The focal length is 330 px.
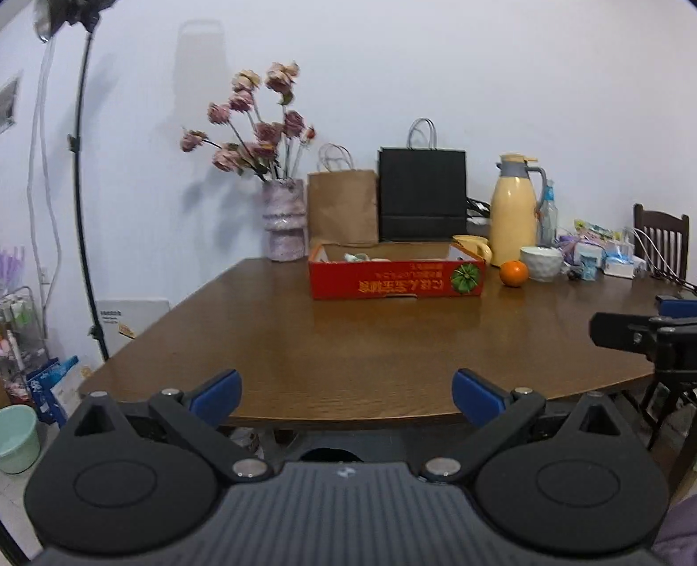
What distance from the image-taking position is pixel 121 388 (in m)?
0.31

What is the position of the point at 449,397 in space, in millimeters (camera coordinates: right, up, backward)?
(102, -114, -307)

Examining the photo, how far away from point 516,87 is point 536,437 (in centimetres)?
122.0

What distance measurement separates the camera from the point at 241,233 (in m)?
1.06

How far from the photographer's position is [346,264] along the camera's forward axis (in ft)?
1.92

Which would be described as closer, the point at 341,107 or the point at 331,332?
the point at 331,332

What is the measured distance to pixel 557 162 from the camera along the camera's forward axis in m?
0.96

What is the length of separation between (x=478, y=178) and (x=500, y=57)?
0.48m

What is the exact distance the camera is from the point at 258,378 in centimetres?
35.2

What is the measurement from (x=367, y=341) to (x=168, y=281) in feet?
3.19

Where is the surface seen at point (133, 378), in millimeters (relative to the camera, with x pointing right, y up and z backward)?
(-269, -117, -336)

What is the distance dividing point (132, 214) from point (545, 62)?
1.65 meters

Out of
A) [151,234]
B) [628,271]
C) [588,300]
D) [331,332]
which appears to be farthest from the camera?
[151,234]

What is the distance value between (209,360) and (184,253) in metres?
0.83

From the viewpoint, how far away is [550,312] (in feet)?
1.68

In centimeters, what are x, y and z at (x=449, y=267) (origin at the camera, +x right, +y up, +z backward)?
(18.4, 2.9, -58.5)

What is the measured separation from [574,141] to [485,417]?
128.0cm

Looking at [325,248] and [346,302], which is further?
[325,248]

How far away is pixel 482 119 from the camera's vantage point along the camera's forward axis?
94.0 cm

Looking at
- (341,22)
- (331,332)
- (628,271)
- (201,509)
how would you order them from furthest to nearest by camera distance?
(341,22), (628,271), (331,332), (201,509)

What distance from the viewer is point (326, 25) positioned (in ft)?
2.83

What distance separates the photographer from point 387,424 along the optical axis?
28.4cm

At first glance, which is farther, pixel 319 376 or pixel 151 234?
pixel 151 234
